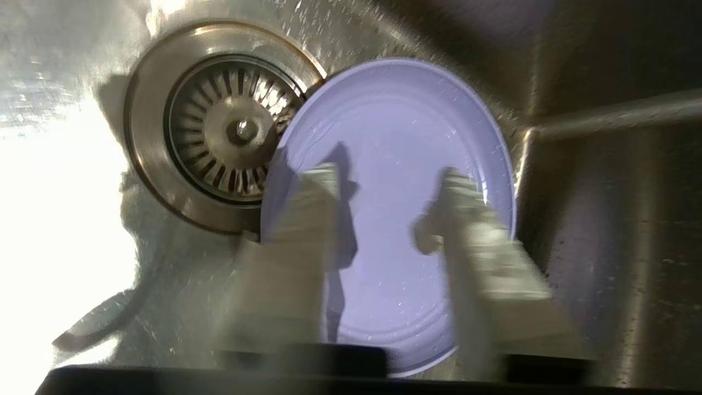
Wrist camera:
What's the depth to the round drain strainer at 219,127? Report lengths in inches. approximately 7.6 in
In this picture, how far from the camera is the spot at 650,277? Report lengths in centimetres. approximately 23.8 cm
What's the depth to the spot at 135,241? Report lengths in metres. approximately 0.174 m
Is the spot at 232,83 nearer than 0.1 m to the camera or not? no
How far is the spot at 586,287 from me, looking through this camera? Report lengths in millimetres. approximately 268 mm
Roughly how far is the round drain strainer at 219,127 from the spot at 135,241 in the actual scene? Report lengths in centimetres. approximately 7.2 cm
